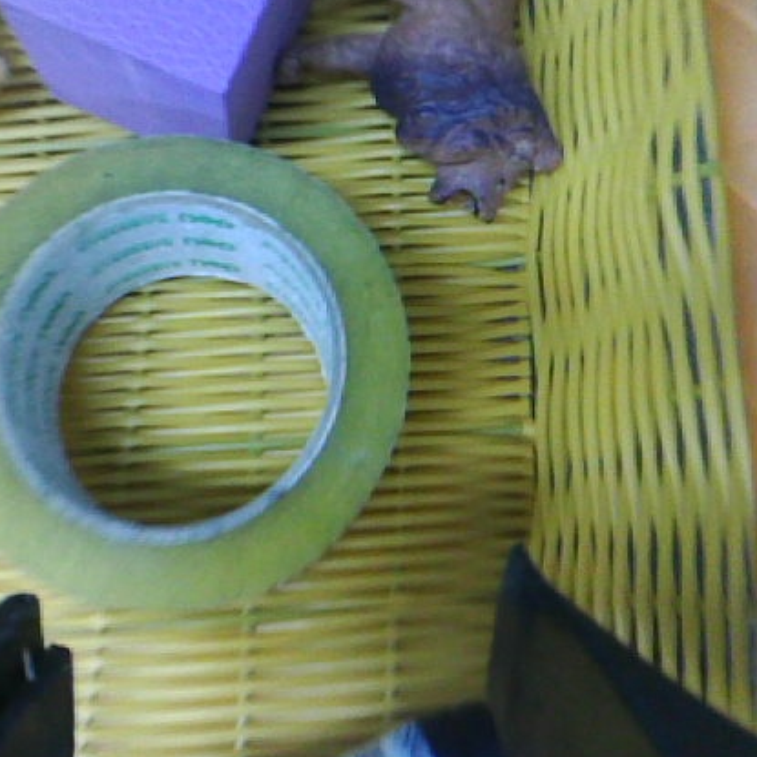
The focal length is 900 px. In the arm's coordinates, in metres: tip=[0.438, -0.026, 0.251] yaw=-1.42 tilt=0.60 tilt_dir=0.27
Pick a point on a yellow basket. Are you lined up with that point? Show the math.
Yellow basket: at (610, 400)
Spot straight below the gripper: (317, 640)
Offset right in the image ≈ 0.074 m
Offset up in the image ≈ 0.056 m
Image right, in the arm's axes = (cos(yaw), sin(yaw)) = (cos(-1.42), sin(-1.42)) = (0.150, -0.989)
Image up, in the arm's axes = (-sin(yaw), cos(yaw)) = (0.989, 0.150)
Move = offset right * image right + offset up * image up = 0.074 * (0.150, -0.989) + 0.056 * (0.989, 0.150) = (0.066, -0.065) m
Target = tip + move = (0.438, -0.026) + (0.066, -0.065) = (0.504, -0.091) m
Length of the move = sqrt(0.066^2 + (-0.065)^2) = 0.093 m
Lined up (within 0.02 m)? 0.093 >= 0.02, so no
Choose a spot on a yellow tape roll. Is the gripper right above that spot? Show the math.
Yellow tape roll: at (135, 214)
Spot straight below the gripper: (317, 640)
Offset right in the image ≈ -0.039 m
Offset up in the image ≈ 0.102 m
Image right, in the arm's axes = (cos(yaw), sin(yaw)) = (cos(-1.42), sin(-1.42)) = (0.150, -0.989)
Image up, in the arm's axes = (-sin(yaw), cos(yaw)) = (0.989, 0.150)
Move = offset right * image right + offset up * image up = -0.039 * (0.150, -0.989) + 0.102 * (0.989, 0.150) = (0.095, 0.054) m
Target = tip + move = (0.438, -0.026) + (0.095, 0.054) = (0.533, 0.028) m
Length of the move = sqrt(0.095^2 + 0.054^2) = 0.109 m
Lined up (within 0.02 m)? 0.109 >= 0.02, so no
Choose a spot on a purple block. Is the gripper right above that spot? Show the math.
Purple block: at (159, 62)
Spot straight below the gripper: (317, 640)
Offset right in the image ≈ -0.031 m
Offset up in the image ≈ 0.132 m
Image right, in the arm's axes = (cos(yaw), sin(yaw)) = (cos(-1.42), sin(-1.42)) = (0.150, -0.989)
Image up, in the arm's axes = (-sin(yaw), cos(yaw)) = (0.989, 0.150)
Move = offset right * image right + offset up * image up = -0.031 * (0.150, -0.989) + 0.132 * (0.989, 0.150) = (0.126, 0.050) m
Target = tip + move = (0.438, -0.026) + (0.126, 0.050) = (0.564, 0.024) m
Length of the move = sqrt(0.126^2 + 0.050^2) = 0.136 m
Lined up (within 0.02 m)? 0.136 >= 0.02, so no
